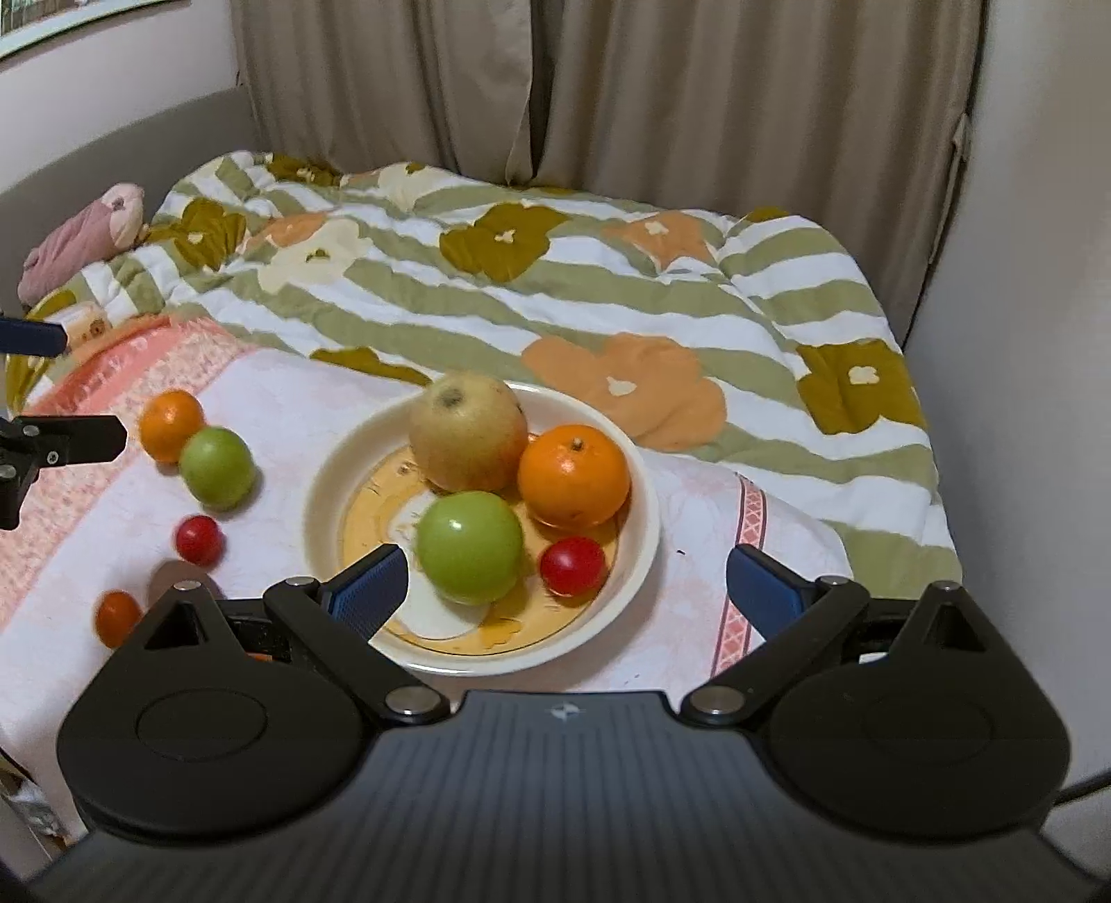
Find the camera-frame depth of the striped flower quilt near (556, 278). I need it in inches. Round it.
33 in, roughly.
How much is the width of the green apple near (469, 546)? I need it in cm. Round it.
Just about 5 cm.
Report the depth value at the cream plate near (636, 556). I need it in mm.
The depth is 255 mm.
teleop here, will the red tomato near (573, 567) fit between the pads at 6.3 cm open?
yes
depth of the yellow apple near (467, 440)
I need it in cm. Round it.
About 28 cm.
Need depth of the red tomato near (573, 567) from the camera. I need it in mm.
Depth: 253 mm.
